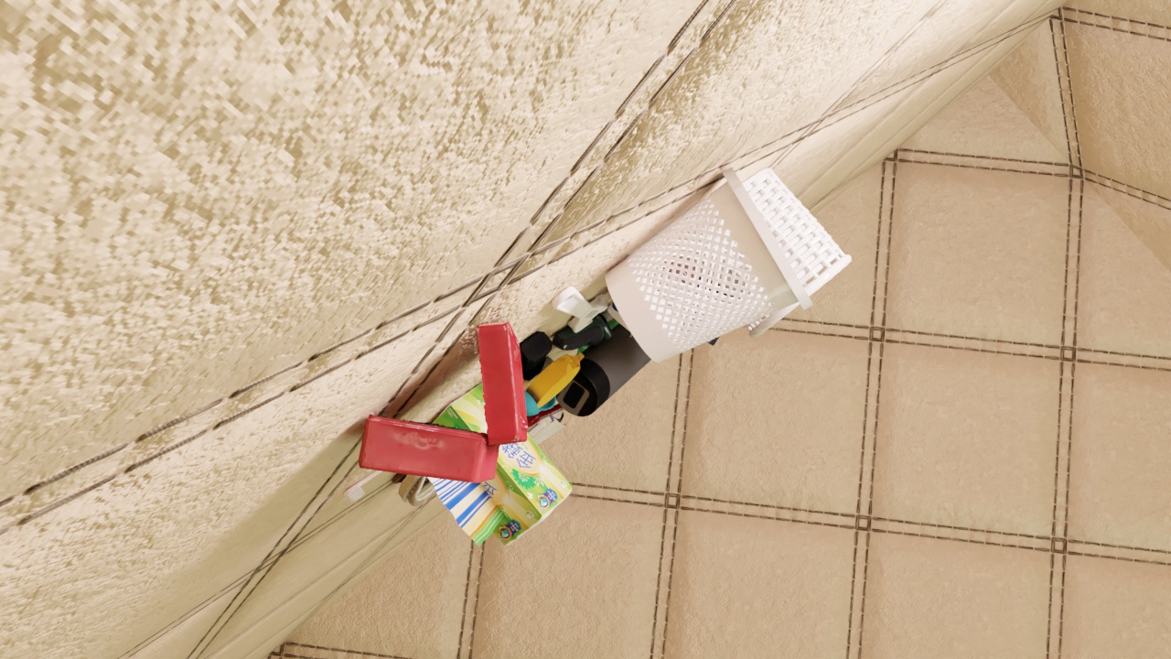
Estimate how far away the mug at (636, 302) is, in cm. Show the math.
Opposite edges: (619, 263), (657, 328)
Actual span across the line of sight ≈ 10.7 cm
Span in pixels = √((657 - 619)² + (328 - 263)²) = 75 px
Focal length ≈ 840 px
Distance = focal length × actual span / span in pixels = 840 × 10.7 / 75 = 119.8 cm
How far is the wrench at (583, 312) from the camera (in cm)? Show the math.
Opposite edges: (567, 325), (606, 294)
Actual span across the line of sight ≈ 6.5 cm
Span in pixels = √((606 - 567)² + (325 - 294)²) = 50 px
Distance = focal length × actual span / span in pixels = 840 × 6.5 / 50 = 109.2 cm
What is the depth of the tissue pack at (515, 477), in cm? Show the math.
Opposite edges: (441, 412), (535, 525)
Actual span across the line of sight ≈ 19.2 cm
Span in pixels = √((535 - 441)² + (525 - 412)²) = 147 px
Distance = focal length × actual span / span in pixels = 840 × 19.2 / 147 = 109.7 cm
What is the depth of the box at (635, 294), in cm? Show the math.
Opposite edges: (624, 261), (650, 318)
Actual span across the line of sight ≈ 10.5 cm
Span in pixels = √((650 - 624)² + (318 - 261)²) = 63 px
Distance = focal length × actual span / span in pixels = 840 × 10.5 / 63 = 140.0 cm
